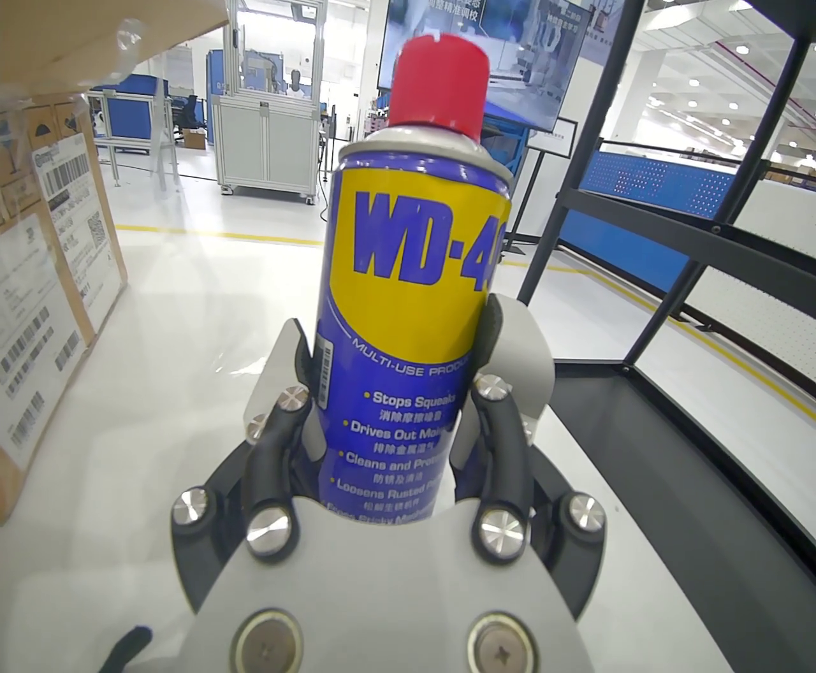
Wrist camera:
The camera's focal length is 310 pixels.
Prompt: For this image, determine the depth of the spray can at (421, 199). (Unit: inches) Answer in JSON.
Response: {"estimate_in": 3.2}

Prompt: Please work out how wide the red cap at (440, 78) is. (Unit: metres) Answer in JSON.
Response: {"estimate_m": 0.029}

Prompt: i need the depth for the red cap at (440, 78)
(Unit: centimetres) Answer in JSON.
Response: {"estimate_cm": 8.5}

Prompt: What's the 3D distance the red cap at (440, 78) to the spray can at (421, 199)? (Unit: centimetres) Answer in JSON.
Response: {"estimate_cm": 3.9}

